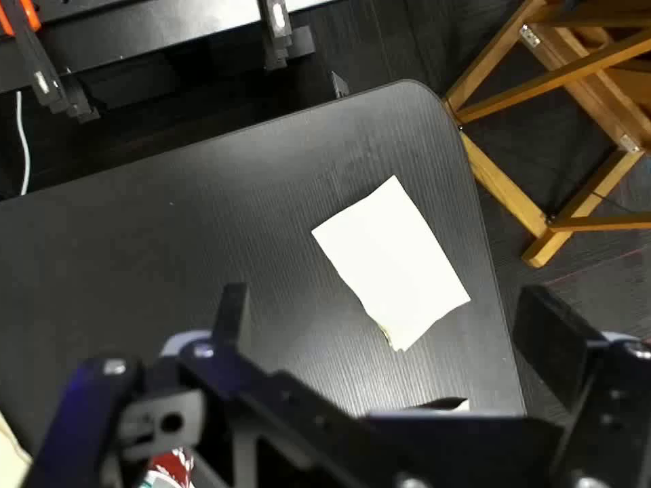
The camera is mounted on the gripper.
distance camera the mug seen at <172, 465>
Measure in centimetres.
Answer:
46.7 centimeters.
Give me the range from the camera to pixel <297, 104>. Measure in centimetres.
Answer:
142.6 centimeters.
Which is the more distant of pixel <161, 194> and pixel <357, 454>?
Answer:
Pixel <161, 194>.
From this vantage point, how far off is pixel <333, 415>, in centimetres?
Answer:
8.8 centimeters.
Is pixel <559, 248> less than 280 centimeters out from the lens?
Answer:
Yep.
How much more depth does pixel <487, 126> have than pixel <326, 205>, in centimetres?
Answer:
104.2 centimeters.
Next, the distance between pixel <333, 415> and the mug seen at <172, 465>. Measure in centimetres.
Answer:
44.6 centimeters.
